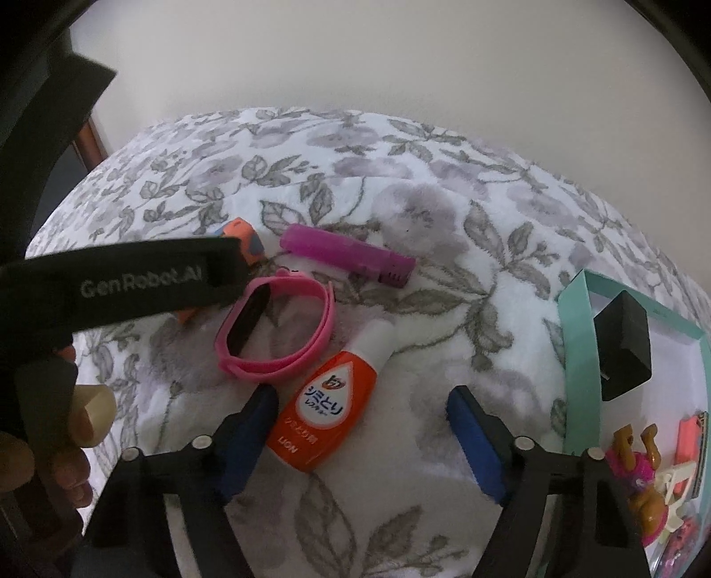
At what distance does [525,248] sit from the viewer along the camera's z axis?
163 mm

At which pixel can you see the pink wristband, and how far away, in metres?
(276,329), 0.135 metres

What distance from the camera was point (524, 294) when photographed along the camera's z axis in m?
0.146

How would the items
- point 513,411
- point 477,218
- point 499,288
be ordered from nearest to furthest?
point 513,411 → point 499,288 → point 477,218

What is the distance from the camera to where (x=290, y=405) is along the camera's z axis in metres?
0.101

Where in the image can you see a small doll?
(640, 480)

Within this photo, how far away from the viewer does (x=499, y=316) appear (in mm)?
139

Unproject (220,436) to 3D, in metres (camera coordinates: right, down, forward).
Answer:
(-0.045, 0.039, 0.073)

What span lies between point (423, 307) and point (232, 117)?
418mm

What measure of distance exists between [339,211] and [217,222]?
94 mm

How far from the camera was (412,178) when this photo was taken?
0.201 m

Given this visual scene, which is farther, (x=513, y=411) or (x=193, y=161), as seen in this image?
(x=193, y=161)

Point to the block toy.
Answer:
(247,238)

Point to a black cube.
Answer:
(625, 347)

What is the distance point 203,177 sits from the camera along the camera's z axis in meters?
0.216

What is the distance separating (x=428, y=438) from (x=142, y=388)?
0.155m

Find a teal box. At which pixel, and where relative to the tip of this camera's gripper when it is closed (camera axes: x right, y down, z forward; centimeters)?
(578,338), offset (11.7, -2.3, -1.6)

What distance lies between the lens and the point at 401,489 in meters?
0.098

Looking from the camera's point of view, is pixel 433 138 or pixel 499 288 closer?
pixel 499 288

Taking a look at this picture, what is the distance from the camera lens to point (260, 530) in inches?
3.38

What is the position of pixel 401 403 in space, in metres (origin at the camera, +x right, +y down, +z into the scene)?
(0.018, 0.040, 0.117)

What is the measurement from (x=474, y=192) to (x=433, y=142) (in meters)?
0.093
